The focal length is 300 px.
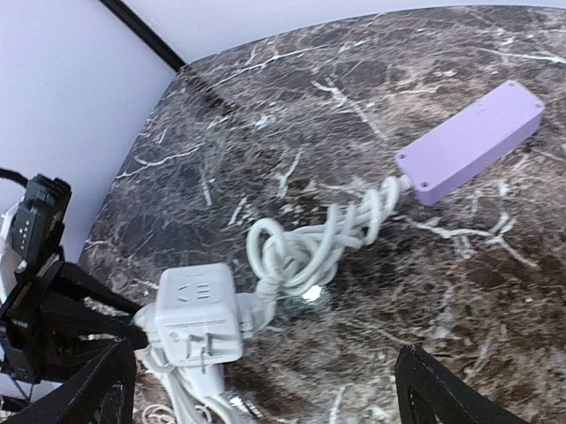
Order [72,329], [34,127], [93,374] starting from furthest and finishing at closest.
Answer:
1. [34,127]
2. [72,329]
3. [93,374]

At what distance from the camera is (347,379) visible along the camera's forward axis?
0.222 metres

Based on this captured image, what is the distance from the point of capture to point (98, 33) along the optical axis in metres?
0.568

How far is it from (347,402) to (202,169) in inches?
14.49

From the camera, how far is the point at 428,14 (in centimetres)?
35.1

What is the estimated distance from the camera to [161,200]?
47.7cm

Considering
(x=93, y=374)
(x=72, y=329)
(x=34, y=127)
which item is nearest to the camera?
(x=93, y=374)

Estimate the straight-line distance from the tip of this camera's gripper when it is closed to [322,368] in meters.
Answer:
0.170

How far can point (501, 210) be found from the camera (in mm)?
210

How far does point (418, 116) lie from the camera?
294 mm

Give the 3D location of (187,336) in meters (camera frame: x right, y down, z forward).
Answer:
(-0.056, 0.080, 0.180)

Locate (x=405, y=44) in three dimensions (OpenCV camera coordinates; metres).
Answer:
(0.181, -0.234, 0.349)

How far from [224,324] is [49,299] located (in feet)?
0.398

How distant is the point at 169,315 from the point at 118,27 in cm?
77.1

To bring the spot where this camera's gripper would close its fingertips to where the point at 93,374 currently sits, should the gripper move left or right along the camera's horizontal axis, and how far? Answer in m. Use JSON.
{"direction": "left", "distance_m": 0.050}

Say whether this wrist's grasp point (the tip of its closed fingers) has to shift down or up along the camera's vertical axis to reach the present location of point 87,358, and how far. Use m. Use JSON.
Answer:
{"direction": "down", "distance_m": 0.054}

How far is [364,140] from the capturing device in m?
0.318

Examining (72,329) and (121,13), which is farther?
(121,13)

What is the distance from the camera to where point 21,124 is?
468 millimetres

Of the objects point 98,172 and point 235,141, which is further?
point 98,172

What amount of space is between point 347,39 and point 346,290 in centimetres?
38.0

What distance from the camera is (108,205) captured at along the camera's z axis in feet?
1.934

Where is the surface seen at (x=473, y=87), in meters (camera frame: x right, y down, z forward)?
(0.223, -0.141, 0.270)

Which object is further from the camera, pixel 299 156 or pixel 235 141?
pixel 235 141

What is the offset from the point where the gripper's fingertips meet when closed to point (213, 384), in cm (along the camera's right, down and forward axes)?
(-4.7, 7.9, 10.9)

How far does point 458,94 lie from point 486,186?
121mm

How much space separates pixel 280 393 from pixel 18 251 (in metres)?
0.239
